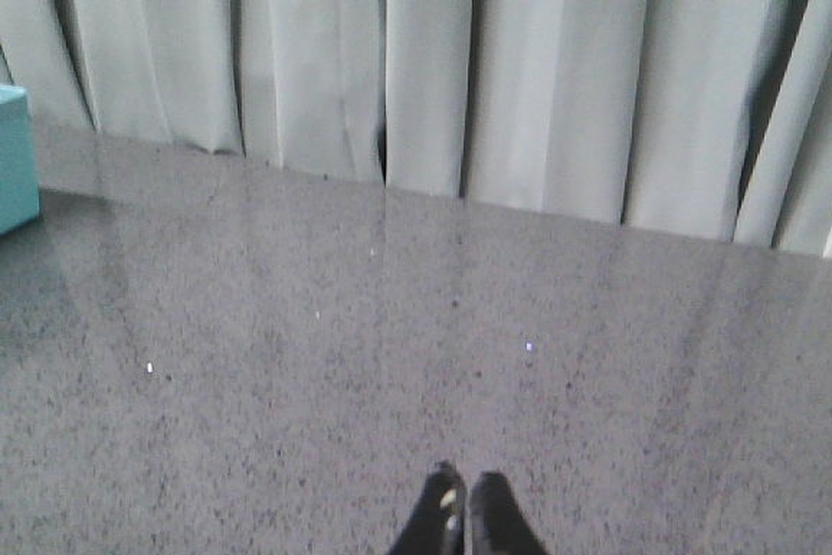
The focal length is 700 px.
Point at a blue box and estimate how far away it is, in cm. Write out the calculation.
Location: (17, 159)
Edges: (19, 88), (19, 224)
Span in the image = 224 − 88 = 136 px
Real span ≈ 10.8 cm
Distance = focal length × real span ÷ span in the image = 700 × 10.8 ÷ 136 = 55.6 cm
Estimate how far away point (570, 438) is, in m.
0.420
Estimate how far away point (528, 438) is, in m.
0.417
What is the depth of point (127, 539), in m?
0.333
